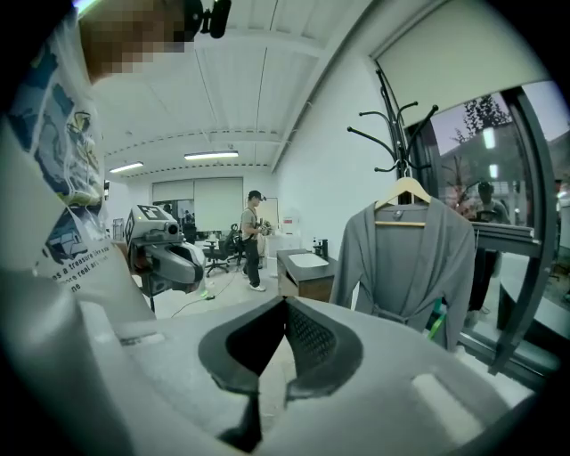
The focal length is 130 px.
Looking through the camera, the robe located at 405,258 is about 35 centimetres away.
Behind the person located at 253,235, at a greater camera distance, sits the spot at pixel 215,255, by 53 centimetres.
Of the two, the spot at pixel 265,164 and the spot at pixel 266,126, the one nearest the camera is the spot at pixel 266,126.
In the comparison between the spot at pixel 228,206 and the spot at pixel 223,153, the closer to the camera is the spot at pixel 223,153.
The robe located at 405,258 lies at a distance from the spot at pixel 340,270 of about 25 centimetres.
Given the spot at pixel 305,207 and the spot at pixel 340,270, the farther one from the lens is the spot at pixel 305,207.
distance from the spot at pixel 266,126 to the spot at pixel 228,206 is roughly 274 centimetres
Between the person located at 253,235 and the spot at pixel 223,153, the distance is 194 centimetres.
